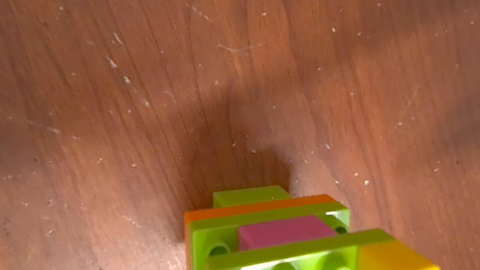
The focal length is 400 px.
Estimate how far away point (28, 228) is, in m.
0.16
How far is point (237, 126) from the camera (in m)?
0.18
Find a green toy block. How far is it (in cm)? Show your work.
Pixel: (253, 195)
Endpoints: (213, 200), (286, 191)
Size in the image = √((286 − 213)² + (200 − 191)²) = 74 px
Physical size ≈ 3.4 cm
Distance from the camera = focal length × physical size ÷ size in the image = 400 × 3.4 ÷ 74 = 18.4 cm
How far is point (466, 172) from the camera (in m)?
0.23
